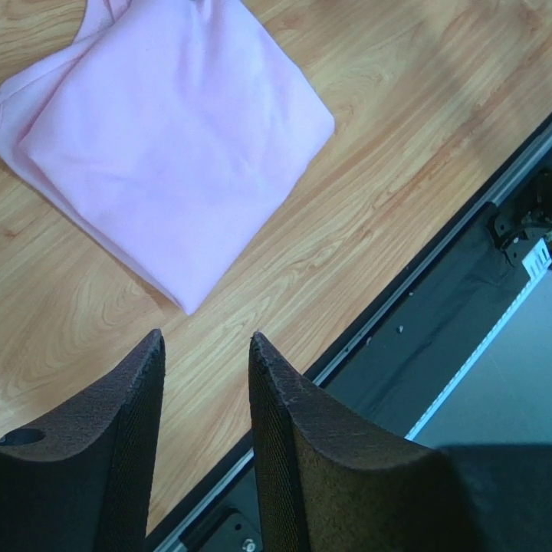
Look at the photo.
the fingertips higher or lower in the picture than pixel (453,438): Higher.
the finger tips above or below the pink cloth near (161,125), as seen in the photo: Below.
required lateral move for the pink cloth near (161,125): Left.
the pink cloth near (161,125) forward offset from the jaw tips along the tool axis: 10.1 in.
